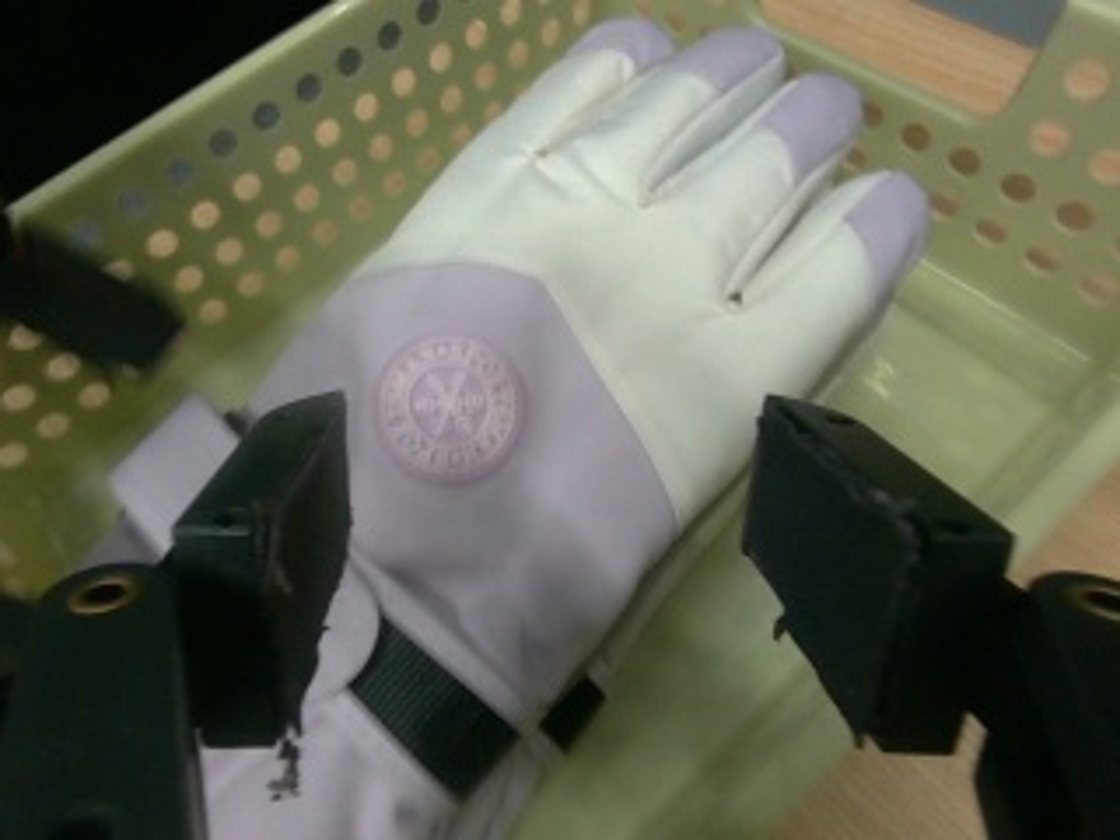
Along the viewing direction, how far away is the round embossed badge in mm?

145 mm

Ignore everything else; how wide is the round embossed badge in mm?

27 mm

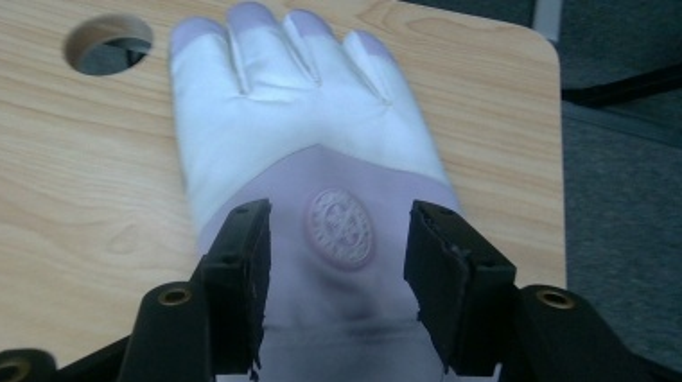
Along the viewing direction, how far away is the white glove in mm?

147 mm

